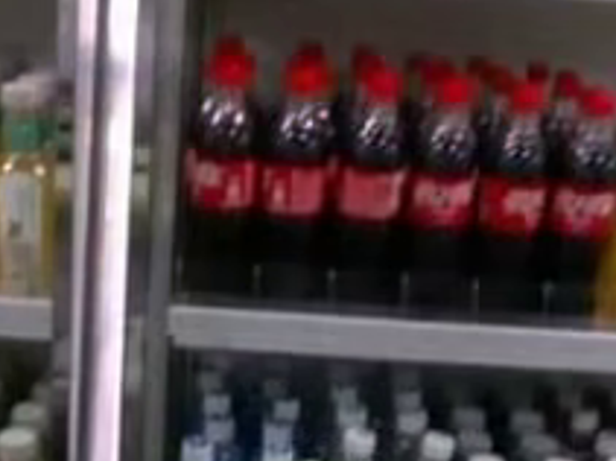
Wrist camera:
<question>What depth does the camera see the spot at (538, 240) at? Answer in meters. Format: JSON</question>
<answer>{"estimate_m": 0.963}</answer>
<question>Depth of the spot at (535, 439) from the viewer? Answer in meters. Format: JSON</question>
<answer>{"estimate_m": 1.055}</answer>
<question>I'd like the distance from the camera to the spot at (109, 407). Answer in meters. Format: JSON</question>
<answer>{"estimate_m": 0.844}</answer>
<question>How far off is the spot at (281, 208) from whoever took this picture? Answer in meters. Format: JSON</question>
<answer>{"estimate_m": 0.934}</answer>
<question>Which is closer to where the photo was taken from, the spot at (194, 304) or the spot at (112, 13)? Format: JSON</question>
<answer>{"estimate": "spot at (112, 13)"}</answer>
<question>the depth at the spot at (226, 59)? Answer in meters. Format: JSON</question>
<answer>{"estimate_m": 0.925}</answer>
